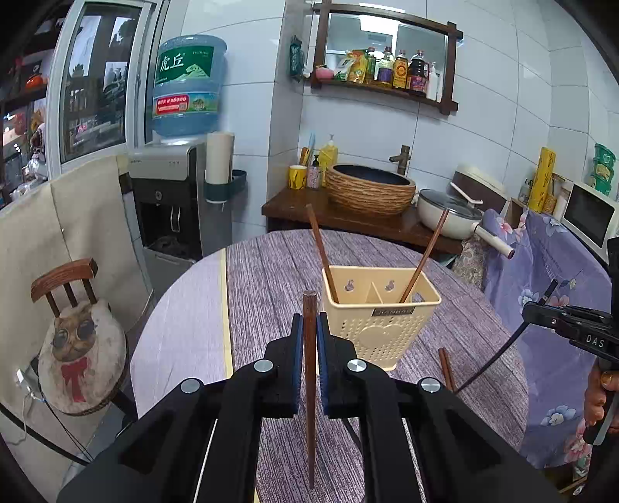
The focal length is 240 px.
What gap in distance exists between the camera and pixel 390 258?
635mm

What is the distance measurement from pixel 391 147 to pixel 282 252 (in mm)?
867

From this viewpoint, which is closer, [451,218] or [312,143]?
[451,218]

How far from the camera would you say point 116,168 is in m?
0.61

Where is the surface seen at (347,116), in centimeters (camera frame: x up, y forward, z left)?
(72.2, 102.9, -18.6)

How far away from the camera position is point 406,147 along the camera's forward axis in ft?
3.17

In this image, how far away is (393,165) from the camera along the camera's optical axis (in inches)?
43.54

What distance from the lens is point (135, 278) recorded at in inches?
32.40

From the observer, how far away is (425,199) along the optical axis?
0.80 m

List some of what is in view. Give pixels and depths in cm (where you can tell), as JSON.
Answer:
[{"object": "wooden counter", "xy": [293, 206], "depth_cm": 90.5}, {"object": "woven basin", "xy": [369, 190], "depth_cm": 78.9}, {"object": "white pan", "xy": [453, 214]}, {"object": "water dispenser", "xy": [174, 193]}, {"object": "brown chopstick", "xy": [309, 386]}, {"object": "floral cloth", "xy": [525, 274]}]

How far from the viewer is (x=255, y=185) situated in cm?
90.7

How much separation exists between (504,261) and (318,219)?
733 millimetres

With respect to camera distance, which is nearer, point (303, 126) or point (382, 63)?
point (382, 63)

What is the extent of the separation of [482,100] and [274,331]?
141.2 centimetres

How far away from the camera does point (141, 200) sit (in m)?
0.71

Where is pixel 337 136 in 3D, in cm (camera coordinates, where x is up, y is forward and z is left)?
(63.2, 109.1, -13.9)

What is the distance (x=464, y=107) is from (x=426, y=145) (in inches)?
12.92

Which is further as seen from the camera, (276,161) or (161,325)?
(276,161)
